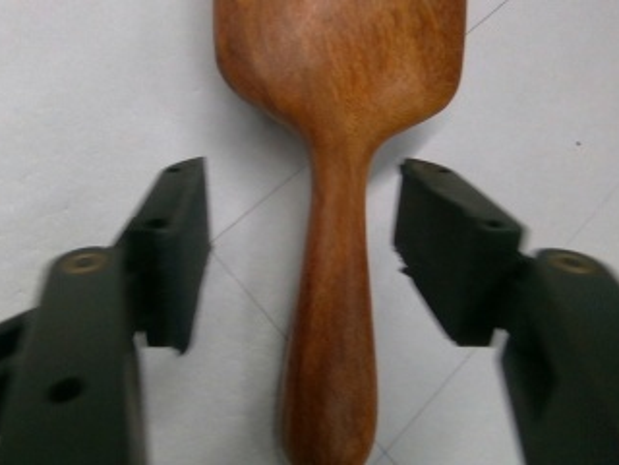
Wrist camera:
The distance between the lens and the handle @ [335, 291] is 11 cm.
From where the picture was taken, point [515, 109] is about 18 cm away.
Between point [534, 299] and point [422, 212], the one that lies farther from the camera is point [422, 212].
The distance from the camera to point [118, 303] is 6 cm.
